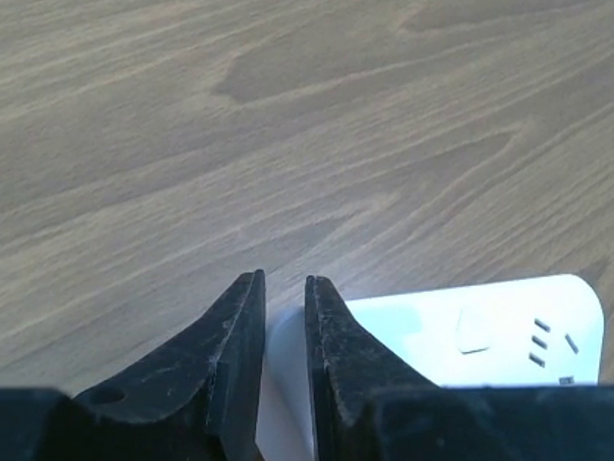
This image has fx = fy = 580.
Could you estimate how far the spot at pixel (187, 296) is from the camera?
0.195 metres
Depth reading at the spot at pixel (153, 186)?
0.208 metres
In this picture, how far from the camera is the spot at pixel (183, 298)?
0.195 metres
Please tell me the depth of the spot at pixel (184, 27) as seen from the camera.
0.242 metres
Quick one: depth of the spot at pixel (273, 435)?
0.180 metres
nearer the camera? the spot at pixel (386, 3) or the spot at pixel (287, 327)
The spot at pixel (287, 327)
